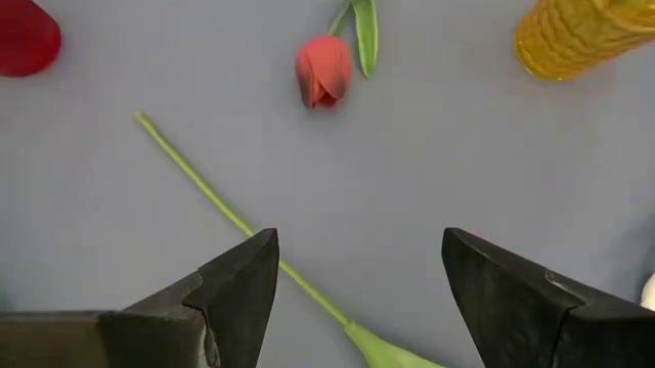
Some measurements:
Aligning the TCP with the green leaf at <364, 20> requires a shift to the right.
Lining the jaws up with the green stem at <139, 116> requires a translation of 141 mm to the left and 25 mm up.
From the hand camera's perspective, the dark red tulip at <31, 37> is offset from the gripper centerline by 73 mm up.
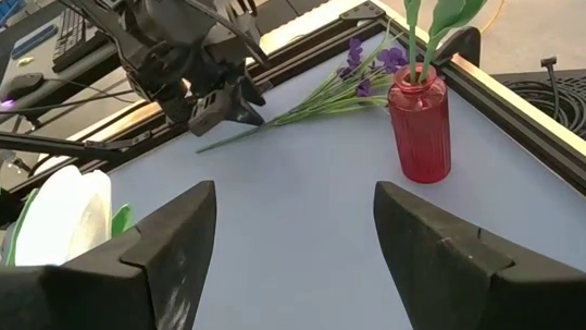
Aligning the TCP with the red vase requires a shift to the right.
